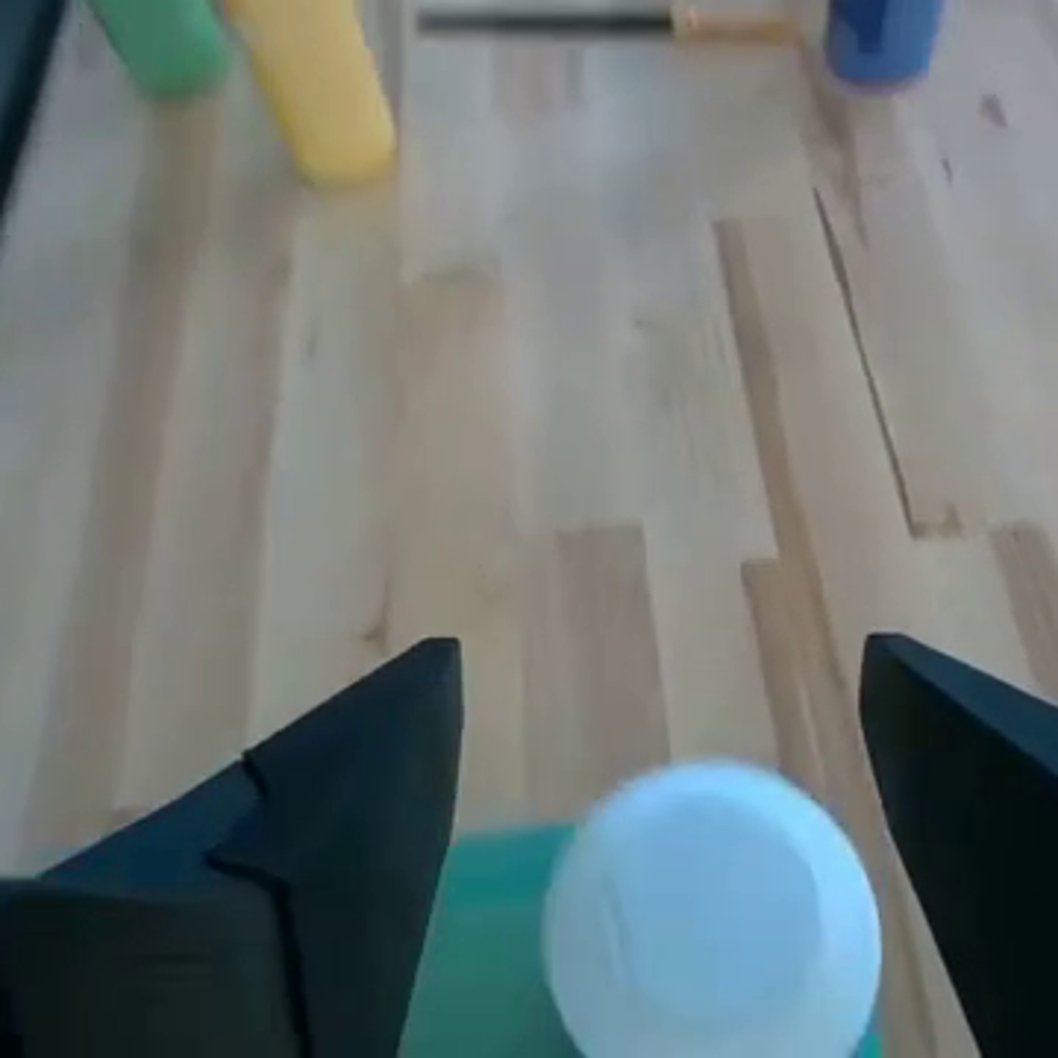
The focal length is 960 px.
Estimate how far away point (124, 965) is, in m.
0.042
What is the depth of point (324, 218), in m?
0.415
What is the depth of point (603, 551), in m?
0.323
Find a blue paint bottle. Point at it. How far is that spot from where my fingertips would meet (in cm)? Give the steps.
Where the fingertips would meet: at (689, 687), depth ≈ 10.9 cm
Blue paint bottle: at (877, 45), depth ≈ 40.3 cm
Ahead = object depth − fingertip depth = 40.3 − 10.9 = 29.4 cm
Right of the fingertips ≈ 10.8 cm
Down from the fingertips ≈ -22.1 cm
Straight-line distance = √(ahead² + right² + down²) = √(29.4² + 10.8² + (-22.1)²) = 38.3 cm
